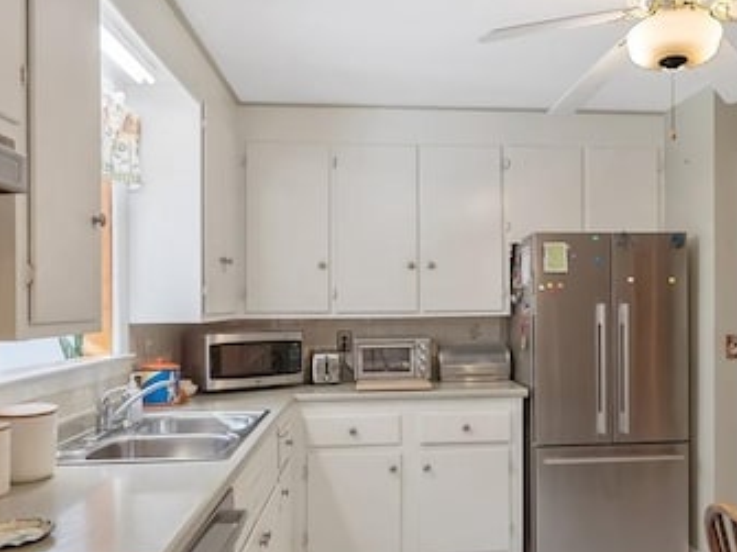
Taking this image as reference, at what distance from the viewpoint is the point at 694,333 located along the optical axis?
3.11m

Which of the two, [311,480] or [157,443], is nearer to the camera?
[157,443]

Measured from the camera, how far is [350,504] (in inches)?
123

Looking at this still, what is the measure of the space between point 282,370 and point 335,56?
63.2 inches

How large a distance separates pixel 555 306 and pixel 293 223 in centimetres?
144

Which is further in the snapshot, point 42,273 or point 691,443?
point 691,443

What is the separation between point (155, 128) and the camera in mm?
2876

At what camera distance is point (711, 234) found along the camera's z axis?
2974mm

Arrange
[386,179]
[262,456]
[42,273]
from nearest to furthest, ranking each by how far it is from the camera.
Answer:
[42,273] < [262,456] < [386,179]

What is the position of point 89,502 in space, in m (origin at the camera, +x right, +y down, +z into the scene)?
(-0.61, 0.51, 1.50)

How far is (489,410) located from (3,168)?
255 cm

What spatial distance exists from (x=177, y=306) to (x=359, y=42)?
1349 mm

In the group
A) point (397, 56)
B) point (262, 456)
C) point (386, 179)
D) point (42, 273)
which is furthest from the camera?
point (386, 179)

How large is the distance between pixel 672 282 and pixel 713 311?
243 millimetres

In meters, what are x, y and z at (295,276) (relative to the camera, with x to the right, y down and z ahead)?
(-0.37, 0.01, 3.50)

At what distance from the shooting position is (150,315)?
9.51ft

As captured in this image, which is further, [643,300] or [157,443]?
[643,300]

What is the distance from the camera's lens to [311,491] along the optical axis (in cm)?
314

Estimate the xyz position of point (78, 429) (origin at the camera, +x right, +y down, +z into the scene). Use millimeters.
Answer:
(-945, 514, 2229)

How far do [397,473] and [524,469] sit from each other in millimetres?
654

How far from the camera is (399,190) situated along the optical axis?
3.50 meters

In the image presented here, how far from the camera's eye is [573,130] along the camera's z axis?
3503 mm

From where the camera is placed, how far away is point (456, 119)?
11.6 feet
